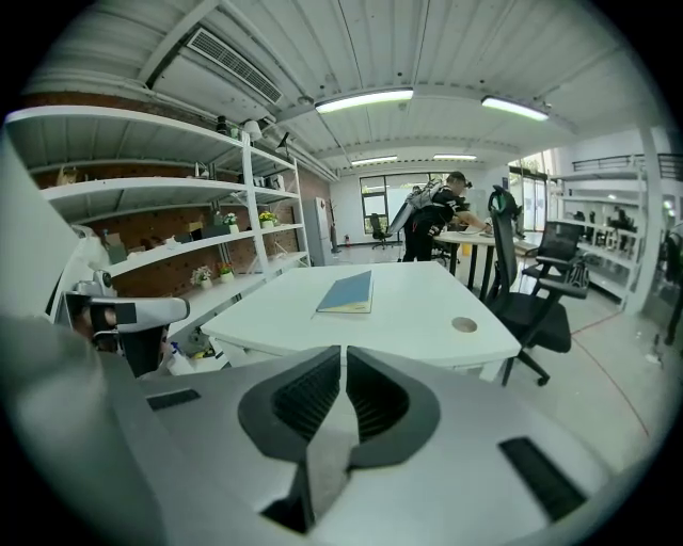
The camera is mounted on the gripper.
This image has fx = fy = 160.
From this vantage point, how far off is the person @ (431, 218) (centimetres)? Looks like 154.2 centimetres.
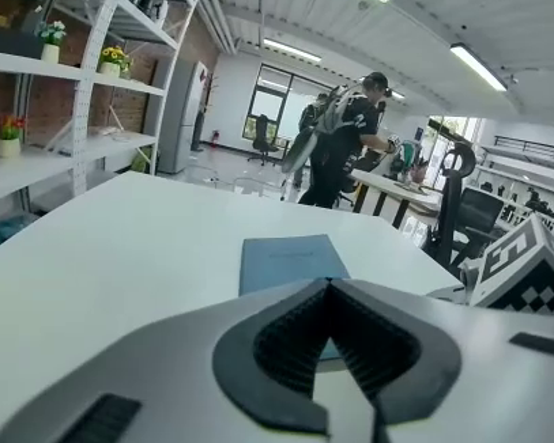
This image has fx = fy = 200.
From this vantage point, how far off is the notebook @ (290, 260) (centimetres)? Looks like 32.2 centimetres.
